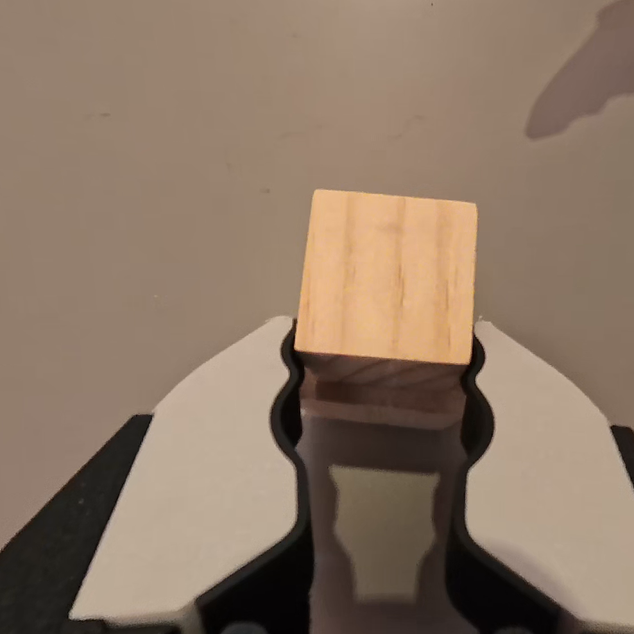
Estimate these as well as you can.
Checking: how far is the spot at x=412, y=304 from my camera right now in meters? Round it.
Roughly 0.11 metres
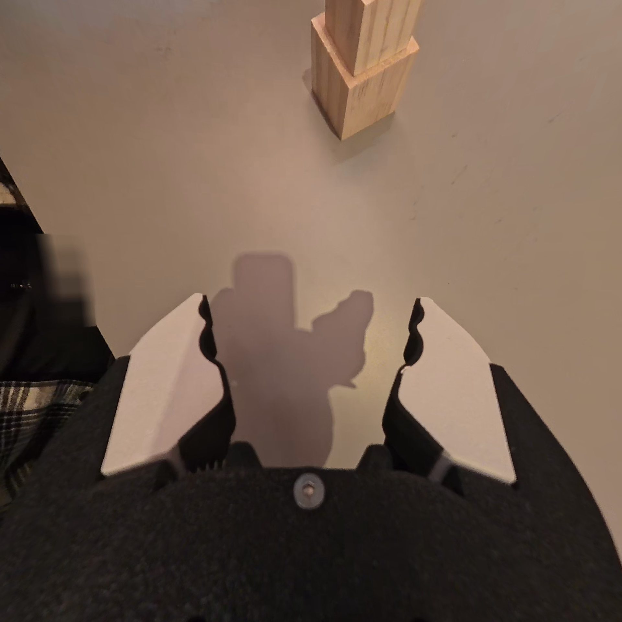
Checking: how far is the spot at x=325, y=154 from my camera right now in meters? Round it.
Roughly 0.22 metres
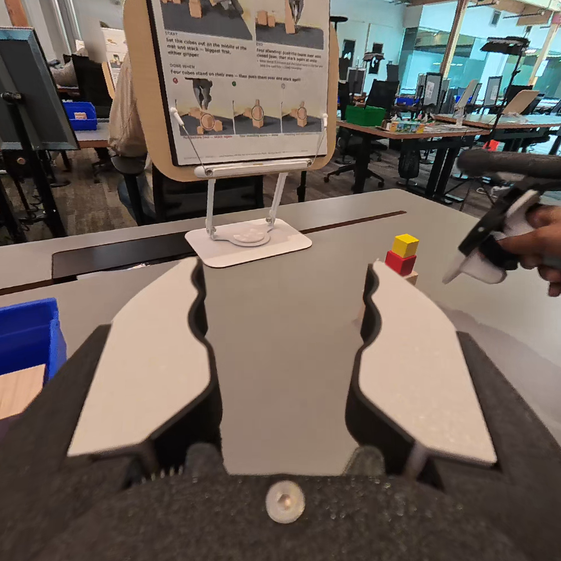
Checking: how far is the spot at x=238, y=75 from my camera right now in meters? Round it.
Roughly 0.48 metres
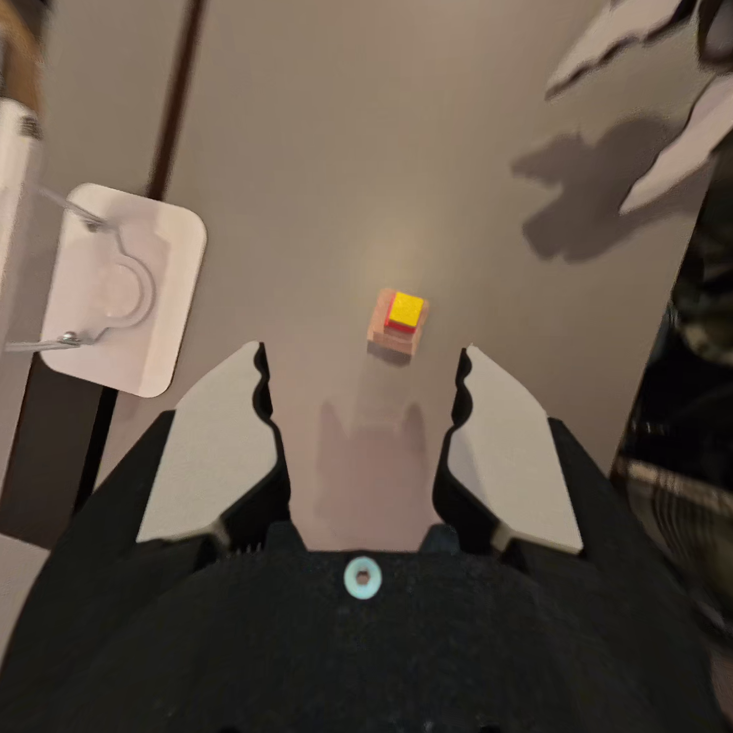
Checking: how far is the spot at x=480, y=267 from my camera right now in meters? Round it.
Roughly 0.34 metres
